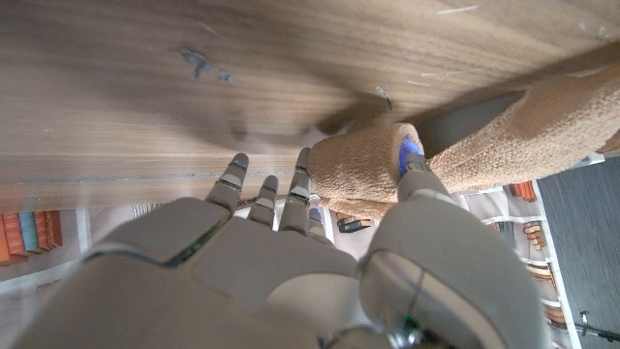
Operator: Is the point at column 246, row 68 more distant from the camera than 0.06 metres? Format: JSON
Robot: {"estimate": true}
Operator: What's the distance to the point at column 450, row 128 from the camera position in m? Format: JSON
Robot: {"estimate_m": 0.167}
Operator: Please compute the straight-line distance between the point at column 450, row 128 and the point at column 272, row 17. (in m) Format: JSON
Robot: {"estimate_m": 0.152}
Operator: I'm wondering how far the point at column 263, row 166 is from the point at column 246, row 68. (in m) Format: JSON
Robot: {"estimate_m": 0.175}
